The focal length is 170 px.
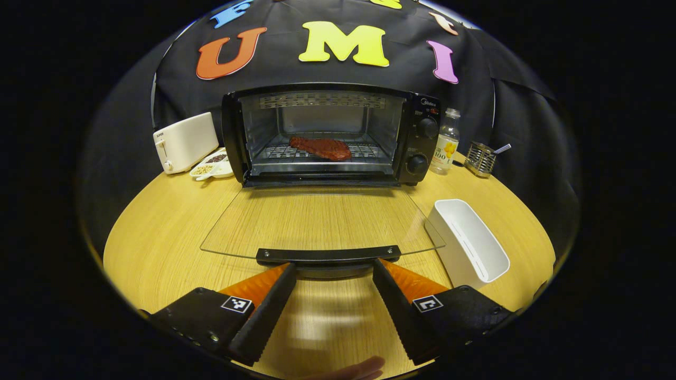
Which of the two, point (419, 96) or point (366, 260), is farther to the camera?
point (419, 96)

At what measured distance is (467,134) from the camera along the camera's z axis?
0.61 metres

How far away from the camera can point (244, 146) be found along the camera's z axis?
9.00 inches

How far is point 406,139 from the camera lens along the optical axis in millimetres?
229

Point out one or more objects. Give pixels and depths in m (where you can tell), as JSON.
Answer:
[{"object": "wire holder", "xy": [481, 159]}, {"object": "black electric oven", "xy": [322, 134], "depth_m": 0.424}, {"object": "white toaster", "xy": [184, 141]}, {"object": "empty white tray", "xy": [468, 243], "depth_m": 0.179}, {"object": "round wooden table", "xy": [158, 238]}, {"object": "small bottle", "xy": [446, 141], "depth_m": 0.311}]

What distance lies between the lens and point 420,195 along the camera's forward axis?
0.29m

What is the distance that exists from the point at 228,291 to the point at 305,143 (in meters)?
0.29

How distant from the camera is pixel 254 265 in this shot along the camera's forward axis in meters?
0.16

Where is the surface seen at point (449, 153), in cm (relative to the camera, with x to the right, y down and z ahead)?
(26.6, -10.4, 32.3)

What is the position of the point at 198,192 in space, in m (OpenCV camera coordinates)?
(-0.295, -0.001, 0.271)

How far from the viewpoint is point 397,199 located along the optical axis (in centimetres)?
27.4

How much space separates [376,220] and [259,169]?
0.21m

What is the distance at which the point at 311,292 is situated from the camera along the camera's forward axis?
0.14m

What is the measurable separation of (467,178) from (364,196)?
33.5 cm

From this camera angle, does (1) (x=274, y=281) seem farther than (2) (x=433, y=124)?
No

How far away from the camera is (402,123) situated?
220mm

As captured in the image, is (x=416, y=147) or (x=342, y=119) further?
(x=342, y=119)

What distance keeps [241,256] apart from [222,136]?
1.841ft
